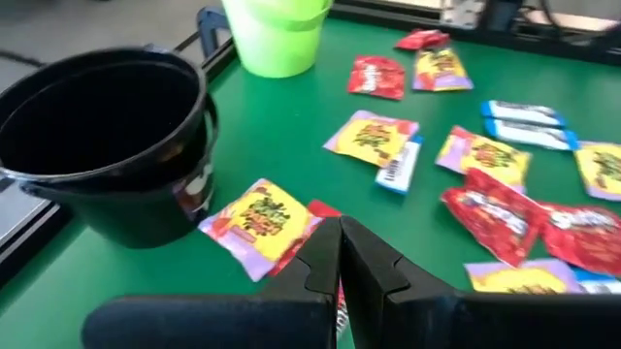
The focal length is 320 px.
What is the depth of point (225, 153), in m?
0.34
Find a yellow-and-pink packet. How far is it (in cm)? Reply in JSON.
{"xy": [257, 218], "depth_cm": 27.8}
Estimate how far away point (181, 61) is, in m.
0.25
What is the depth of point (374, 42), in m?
0.50
